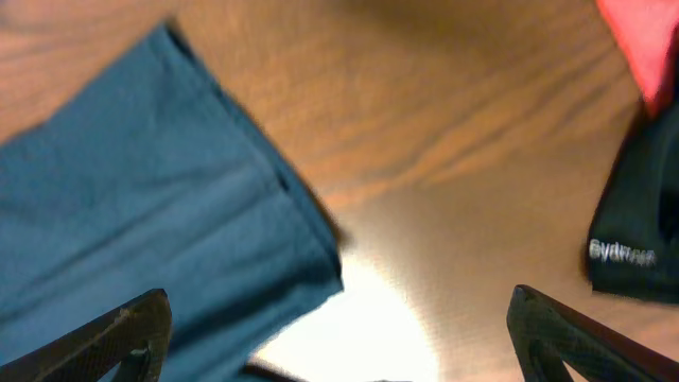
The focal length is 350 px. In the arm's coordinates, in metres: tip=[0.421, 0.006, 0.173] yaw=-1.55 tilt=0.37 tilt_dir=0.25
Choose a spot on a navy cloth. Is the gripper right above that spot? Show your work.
Navy cloth: pixel (156, 200)
Spot straight below the gripper: (357, 217)
Error right in the picture: about -0.170 m
Error up in the picture: about 0.013 m
Picture right, in the arm's axes = (cos(yaw), sin(yaw)) = (cos(-1.55), sin(-1.55)) = (0.021, -1.000)
Picture up, in the arm's axes = (-sin(yaw), cos(yaw)) = (1.000, 0.021)
Move = error right * picture right + error up * picture up = -0.170 * (0.021, -1.000) + 0.013 * (1.000, 0.021) = (0.009, 0.170) m
New position = tip + move = (0.421, 0.006) + (0.009, 0.170) = (0.430, 0.176) m
Length of the move = sqrt(0.009^2 + 0.170^2) = 0.170 m
Lined up (within 0.02 m)? 0.170 >= 0.02, so no
